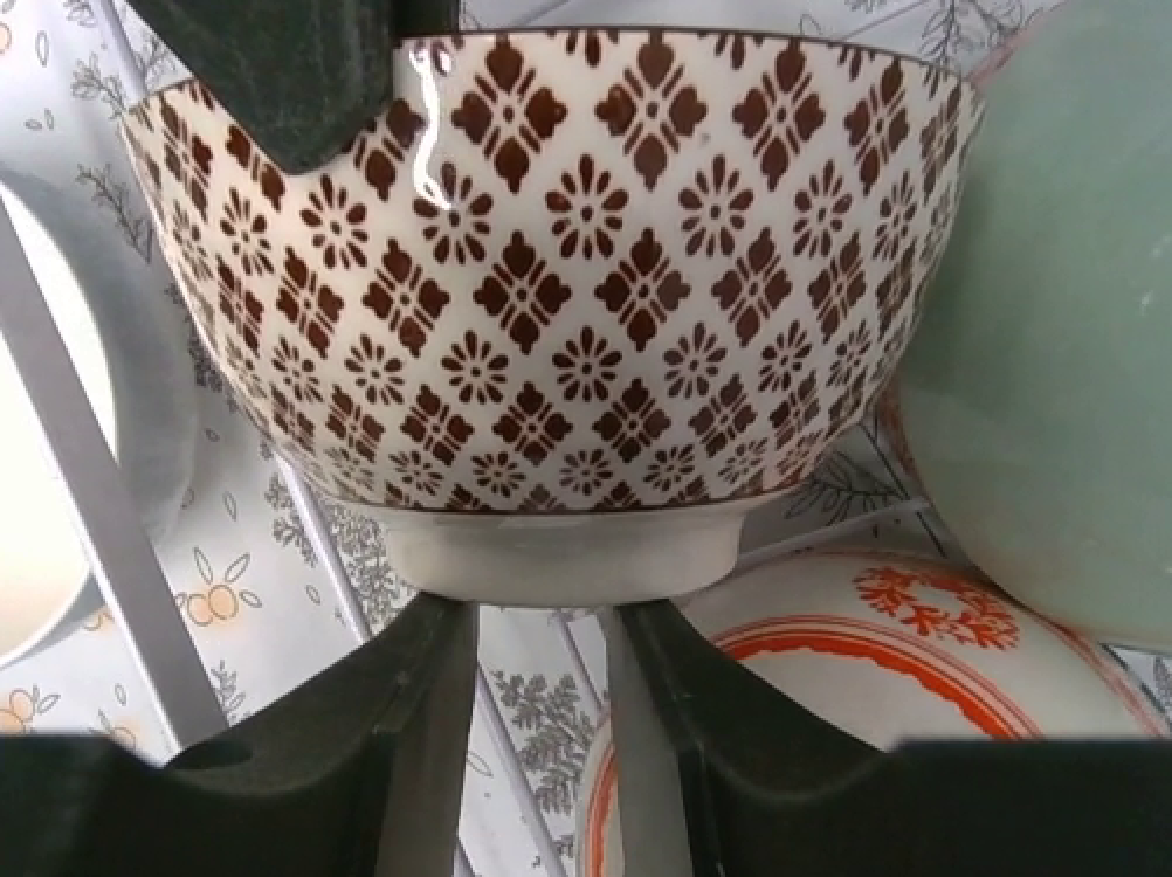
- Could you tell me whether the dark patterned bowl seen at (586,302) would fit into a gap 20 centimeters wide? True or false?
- True
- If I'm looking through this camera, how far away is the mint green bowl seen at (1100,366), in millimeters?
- I'd estimate 116 millimeters.
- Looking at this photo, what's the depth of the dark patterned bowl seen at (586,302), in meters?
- Roughly 0.087 meters.
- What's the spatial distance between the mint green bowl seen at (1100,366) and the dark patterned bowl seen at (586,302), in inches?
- It comes to 2.8 inches.
